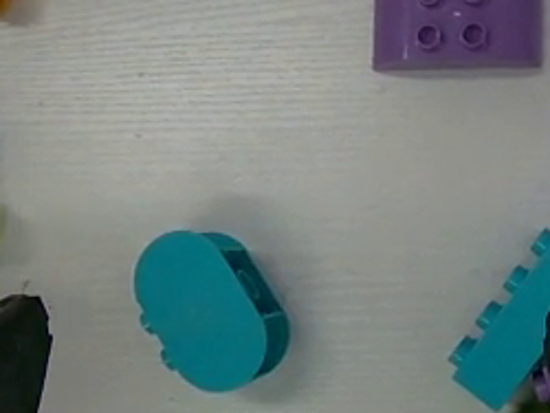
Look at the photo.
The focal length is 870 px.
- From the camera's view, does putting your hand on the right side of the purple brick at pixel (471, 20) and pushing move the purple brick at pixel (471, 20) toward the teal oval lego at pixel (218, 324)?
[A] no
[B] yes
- B
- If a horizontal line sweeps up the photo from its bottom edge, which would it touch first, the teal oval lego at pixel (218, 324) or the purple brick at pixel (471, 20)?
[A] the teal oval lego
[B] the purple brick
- A
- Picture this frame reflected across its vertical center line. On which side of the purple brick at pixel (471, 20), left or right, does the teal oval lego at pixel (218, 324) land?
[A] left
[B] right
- B
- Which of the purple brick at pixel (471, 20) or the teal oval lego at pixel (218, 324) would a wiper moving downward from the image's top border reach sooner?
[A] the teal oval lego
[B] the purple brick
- B
